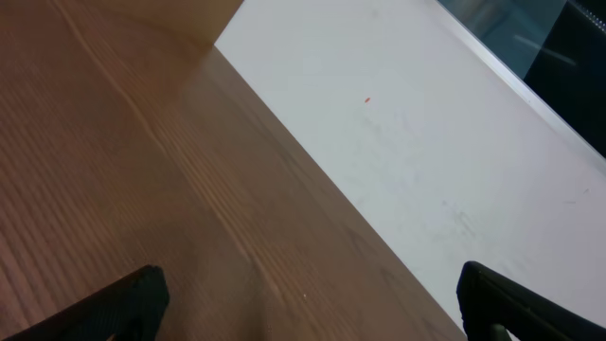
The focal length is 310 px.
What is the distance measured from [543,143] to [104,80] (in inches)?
26.09

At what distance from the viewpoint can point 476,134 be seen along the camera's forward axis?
54.4cm

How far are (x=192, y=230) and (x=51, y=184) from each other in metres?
0.124

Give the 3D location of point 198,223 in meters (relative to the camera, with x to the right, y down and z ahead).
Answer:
(-0.114, 0.055, 0.327)

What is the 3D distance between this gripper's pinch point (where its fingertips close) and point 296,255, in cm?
32.1

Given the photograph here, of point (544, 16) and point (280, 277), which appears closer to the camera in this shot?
point (280, 277)

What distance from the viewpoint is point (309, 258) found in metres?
0.420

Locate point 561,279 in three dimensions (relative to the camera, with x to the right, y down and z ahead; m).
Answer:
(0.440, 0.187, 0.523)

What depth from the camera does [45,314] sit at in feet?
0.625

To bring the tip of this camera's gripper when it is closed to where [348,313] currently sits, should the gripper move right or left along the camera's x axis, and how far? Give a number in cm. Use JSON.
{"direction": "right", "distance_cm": 5.8}

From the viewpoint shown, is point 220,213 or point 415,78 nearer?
point 220,213

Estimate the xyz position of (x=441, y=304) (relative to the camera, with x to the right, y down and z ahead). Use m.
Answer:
(0.272, 0.266, 0.610)

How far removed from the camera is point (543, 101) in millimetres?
511

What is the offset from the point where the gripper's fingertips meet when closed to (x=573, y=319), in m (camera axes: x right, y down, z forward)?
(0.054, -0.004, -0.035)

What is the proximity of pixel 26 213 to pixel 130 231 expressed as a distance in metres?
0.071

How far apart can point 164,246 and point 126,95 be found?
22.0 centimetres

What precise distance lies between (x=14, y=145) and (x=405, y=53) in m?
0.571

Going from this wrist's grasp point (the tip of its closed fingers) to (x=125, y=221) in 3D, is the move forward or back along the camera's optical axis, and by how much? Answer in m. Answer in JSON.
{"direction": "forward", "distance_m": 0.175}

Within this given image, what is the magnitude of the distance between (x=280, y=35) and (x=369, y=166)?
342mm

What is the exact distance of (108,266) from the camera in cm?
23.4

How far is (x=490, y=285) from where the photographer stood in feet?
0.260

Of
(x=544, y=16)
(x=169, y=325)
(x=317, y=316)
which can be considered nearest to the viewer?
(x=169, y=325)

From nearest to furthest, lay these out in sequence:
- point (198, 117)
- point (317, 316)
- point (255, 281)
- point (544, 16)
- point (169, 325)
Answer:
point (169, 325) < point (255, 281) < point (317, 316) < point (198, 117) < point (544, 16)

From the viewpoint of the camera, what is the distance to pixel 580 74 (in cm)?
51.6

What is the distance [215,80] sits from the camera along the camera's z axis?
60.1cm

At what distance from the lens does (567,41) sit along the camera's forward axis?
0.519 m

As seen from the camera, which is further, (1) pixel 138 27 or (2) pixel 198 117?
(1) pixel 138 27
